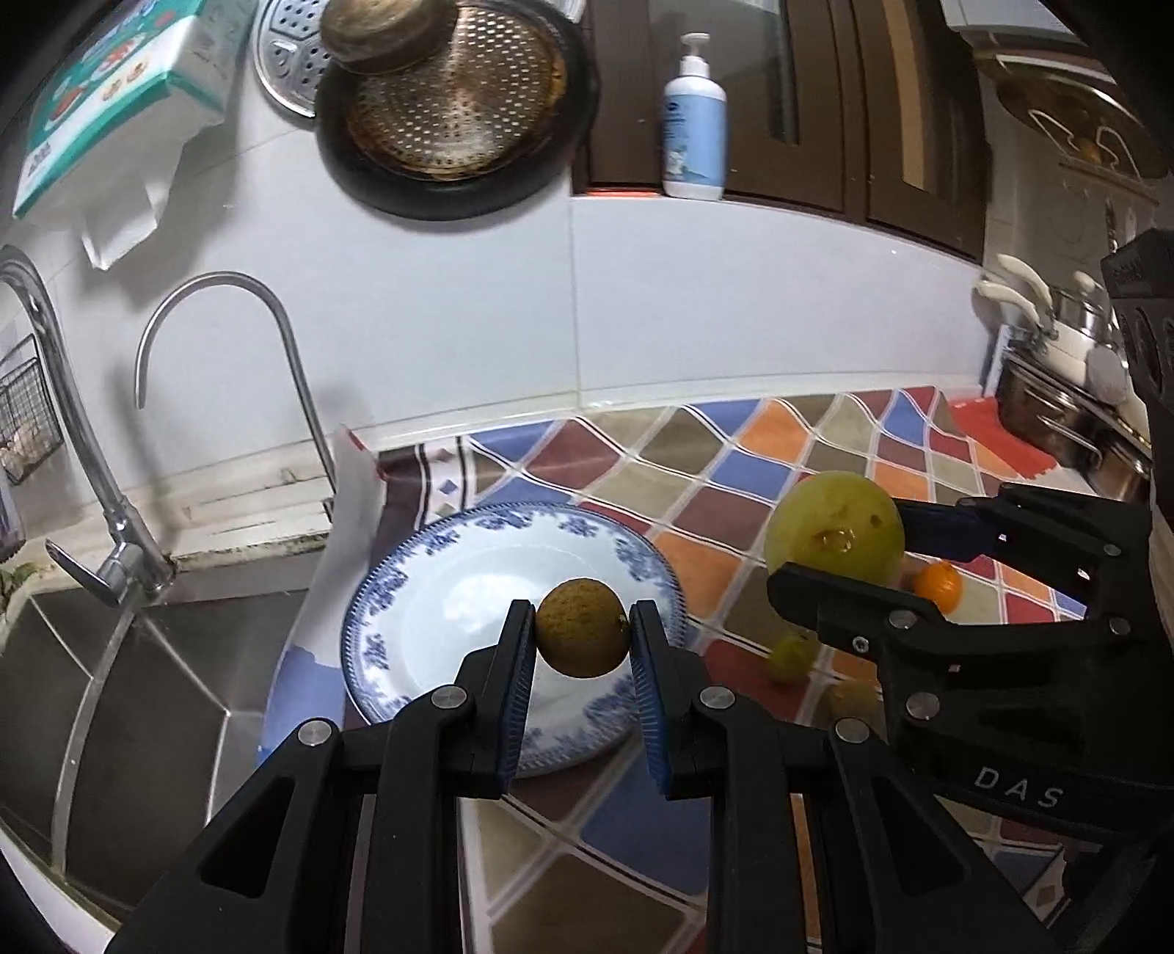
Q: Is the breadth of the small brownish-yellow fruit at (x=580, y=624) smaller than 0.04 metres?
A: yes
Q: I need to know which of the blue-and-white plate and the small brownish-yellow fruit at (x=580, y=624) is farther from the camera.
A: blue-and-white plate
Q: I'd like the distance from the camera to the large fruit at (x=837, y=525). (in metres)
A: 0.119
